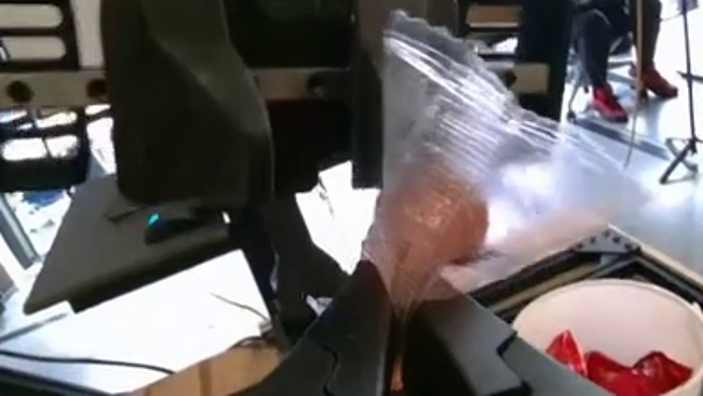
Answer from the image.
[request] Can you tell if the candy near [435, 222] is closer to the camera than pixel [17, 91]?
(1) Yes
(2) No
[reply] 1
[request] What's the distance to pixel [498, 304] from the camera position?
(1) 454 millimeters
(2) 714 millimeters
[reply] 2
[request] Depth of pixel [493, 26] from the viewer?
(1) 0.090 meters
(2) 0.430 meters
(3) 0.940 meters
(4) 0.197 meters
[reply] 4
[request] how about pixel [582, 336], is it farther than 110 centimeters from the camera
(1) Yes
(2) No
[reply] 2
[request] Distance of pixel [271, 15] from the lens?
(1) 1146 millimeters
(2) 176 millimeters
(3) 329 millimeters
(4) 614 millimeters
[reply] 2
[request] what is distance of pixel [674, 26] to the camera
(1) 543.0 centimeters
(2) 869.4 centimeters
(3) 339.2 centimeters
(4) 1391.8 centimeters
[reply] 3
